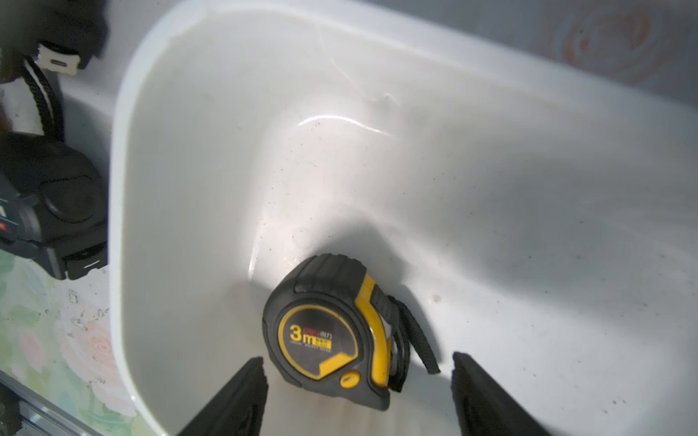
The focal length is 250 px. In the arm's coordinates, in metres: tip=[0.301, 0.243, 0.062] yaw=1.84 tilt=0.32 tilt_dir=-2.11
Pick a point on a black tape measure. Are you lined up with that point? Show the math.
Black tape measure: pixel (340, 332)
Spot straight below the gripper: (357, 342)
Gap right in the picture ≈ -0.007 m
Gap up in the picture ≈ 0.003 m
Picture right, in the arm's axes = (cos(yaw), sin(yaw)) = (cos(1.84), sin(1.84)) = (-0.266, 0.964)
Picture up, in the arm's axes = (-sin(yaw), cos(yaw)) = (-0.964, -0.266)
Move = gap right × picture right + gap up × picture up = -0.007 × (-0.266, 0.964) + 0.003 × (-0.964, -0.266) = (-0.001, -0.008) m
New position = tip + move = (0.301, 0.243) + (-0.001, -0.008) = (0.300, 0.235) m
Distance to move = √((-0.001)² + (-0.008)²) = 0.008 m
Lined up (within 0.02 m)? 0.008 < 0.02, so yes
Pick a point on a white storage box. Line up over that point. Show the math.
White storage box: pixel (323, 126)
Spot straight below the gripper: (357, 342)
Gap right in the picture ≈ -0.024 m
Gap up in the picture ≈ 0.086 m
Picture right, in the arm's axes = (cos(yaw), sin(yaw)) = (cos(1.84), sin(1.84)) = (-0.266, 0.964)
Picture up, in the arm's axes = (-sin(yaw), cos(yaw)) = (-0.964, -0.266)
Move = gap right × picture right + gap up × picture up = -0.024 × (-0.266, 0.964) + 0.086 × (-0.964, -0.266) = (-0.077, -0.046) m
New position = tip + move = (0.301, 0.243) + (-0.077, -0.046) = (0.224, 0.197) m
Distance to move = √((-0.077)² + (-0.046)²) = 0.090 m
Lined up before the move (within 0.02 m)? 0.090 ≥ 0.02, so no
